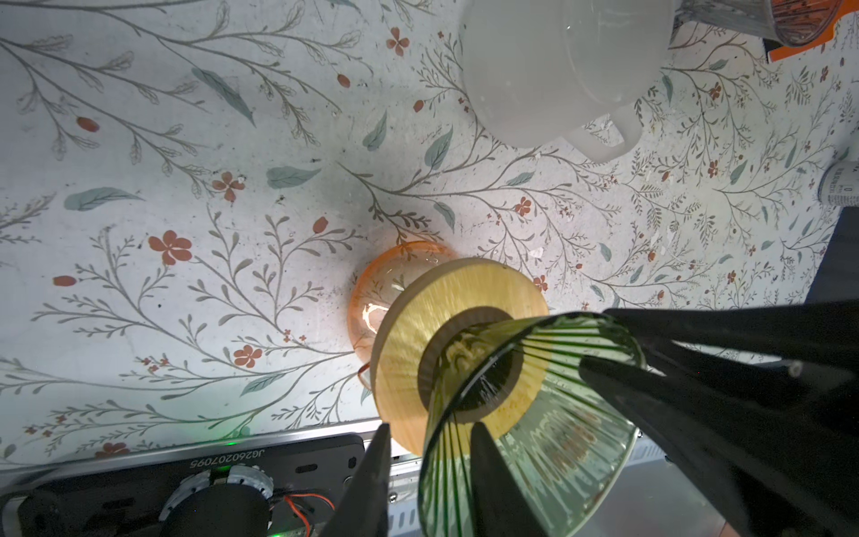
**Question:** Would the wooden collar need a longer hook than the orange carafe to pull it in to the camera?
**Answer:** no

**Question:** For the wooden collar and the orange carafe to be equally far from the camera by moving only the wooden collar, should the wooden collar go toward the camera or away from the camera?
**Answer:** away from the camera

